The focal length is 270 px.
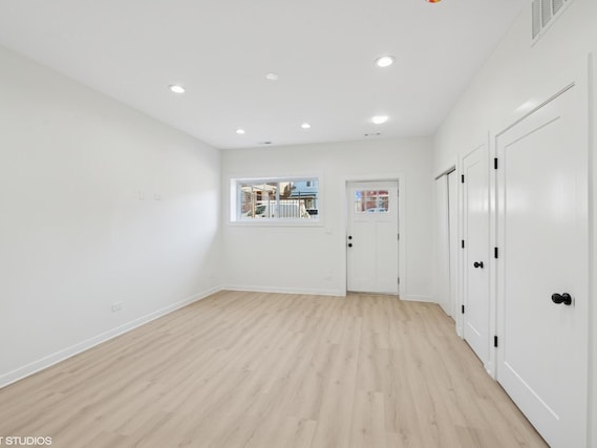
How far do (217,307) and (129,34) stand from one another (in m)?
3.47

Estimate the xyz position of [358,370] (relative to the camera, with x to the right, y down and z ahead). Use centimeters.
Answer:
(53, 130, 242)

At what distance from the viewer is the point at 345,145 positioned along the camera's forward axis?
4.87 m

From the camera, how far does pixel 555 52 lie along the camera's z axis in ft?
4.80

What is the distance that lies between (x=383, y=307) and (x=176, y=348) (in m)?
2.89

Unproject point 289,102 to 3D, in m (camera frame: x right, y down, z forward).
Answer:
(-0.11, -1.43, 3.24)

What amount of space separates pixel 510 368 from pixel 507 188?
1.33 m

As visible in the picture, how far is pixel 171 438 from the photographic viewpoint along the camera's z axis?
1.68m

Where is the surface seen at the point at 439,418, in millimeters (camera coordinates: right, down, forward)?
(937, 1291, 1810)

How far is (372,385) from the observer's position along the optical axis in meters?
2.19

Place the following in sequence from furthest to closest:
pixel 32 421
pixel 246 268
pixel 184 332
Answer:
pixel 246 268 > pixel 184 332 > pixel 32 421

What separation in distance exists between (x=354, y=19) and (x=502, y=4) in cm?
95

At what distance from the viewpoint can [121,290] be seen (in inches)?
130

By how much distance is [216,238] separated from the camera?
5.27 meters

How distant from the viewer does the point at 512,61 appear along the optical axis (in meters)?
1.92

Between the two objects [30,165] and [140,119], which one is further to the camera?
[140,119]

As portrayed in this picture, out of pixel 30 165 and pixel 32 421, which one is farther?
pixel 30 165

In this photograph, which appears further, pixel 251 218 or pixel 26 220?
pixel 251 218

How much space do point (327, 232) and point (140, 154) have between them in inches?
122

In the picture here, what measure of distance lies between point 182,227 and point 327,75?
3.07 m

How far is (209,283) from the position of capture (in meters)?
5.03

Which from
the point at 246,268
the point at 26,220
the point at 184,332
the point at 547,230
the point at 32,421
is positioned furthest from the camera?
the point at 246,268

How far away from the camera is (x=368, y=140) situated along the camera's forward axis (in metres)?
4.74
